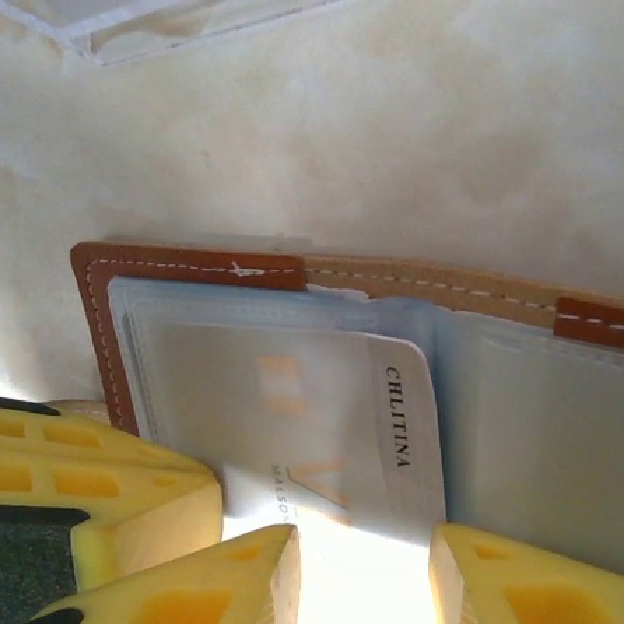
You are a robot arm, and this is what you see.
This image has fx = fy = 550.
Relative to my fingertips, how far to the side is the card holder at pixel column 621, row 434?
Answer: Should be 3.5 centimeters right.
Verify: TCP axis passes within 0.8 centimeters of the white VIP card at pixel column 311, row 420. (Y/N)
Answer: N
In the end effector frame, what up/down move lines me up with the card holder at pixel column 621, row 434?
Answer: The card holder at pixel column 621, row 434 is 2.8 centimeters up.
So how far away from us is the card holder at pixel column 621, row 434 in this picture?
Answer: About 7.6 centimeters.
